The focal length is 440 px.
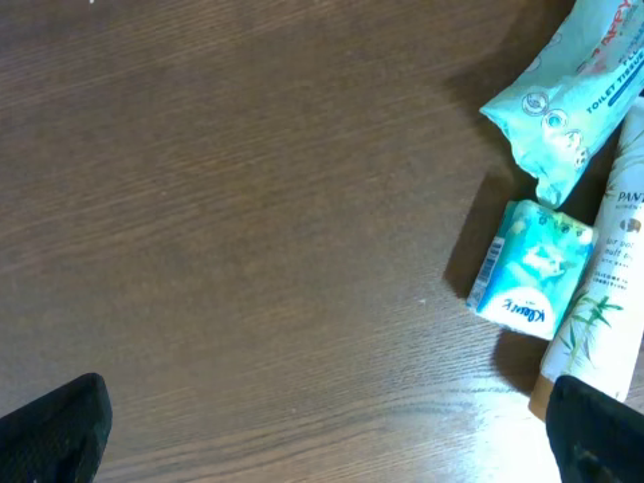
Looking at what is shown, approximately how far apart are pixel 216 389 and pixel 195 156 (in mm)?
158

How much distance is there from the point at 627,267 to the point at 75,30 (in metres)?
0.36

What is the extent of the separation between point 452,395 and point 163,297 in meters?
0.21

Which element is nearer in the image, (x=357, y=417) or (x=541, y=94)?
(x=541, y=94)

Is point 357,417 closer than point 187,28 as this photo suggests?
No

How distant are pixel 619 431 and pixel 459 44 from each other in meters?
0.26

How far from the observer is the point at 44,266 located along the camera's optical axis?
0.941 feet

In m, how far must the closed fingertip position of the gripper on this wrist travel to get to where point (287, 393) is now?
0.22

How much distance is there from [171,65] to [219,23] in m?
0.04

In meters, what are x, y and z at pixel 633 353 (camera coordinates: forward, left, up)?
(0.255, -0.185, -0.066)

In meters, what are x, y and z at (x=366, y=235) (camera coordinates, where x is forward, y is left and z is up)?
(0.288, -0.030, 0.004)

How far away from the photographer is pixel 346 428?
303 millimetres

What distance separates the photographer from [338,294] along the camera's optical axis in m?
0.29

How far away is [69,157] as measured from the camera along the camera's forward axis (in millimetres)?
279

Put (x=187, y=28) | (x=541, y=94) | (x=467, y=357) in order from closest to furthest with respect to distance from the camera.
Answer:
(x=541, y=94) → (x=187, y=28) → (x=467, y=357)

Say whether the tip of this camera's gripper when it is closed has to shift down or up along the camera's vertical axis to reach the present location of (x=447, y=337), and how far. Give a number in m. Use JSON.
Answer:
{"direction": "down", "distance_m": 0.031}

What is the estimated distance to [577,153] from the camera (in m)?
0.25

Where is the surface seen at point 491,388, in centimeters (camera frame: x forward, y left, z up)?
(30.2, -11.9, -10.2)

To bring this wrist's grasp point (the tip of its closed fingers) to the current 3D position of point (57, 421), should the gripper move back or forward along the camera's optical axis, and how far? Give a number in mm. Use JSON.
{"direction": "back", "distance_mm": 17}

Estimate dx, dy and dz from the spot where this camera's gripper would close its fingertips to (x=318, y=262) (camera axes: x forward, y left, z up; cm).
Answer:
(19.5, 0.2, 2.1)

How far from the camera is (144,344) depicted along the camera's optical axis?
0.29 meters

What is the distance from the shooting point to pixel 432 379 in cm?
30.1

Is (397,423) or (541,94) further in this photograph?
(397,423)

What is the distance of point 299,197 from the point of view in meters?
0.28

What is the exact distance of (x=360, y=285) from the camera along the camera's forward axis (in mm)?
292

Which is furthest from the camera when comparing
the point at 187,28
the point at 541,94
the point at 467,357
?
the point at 467,357

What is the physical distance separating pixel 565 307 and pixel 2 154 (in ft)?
1.21
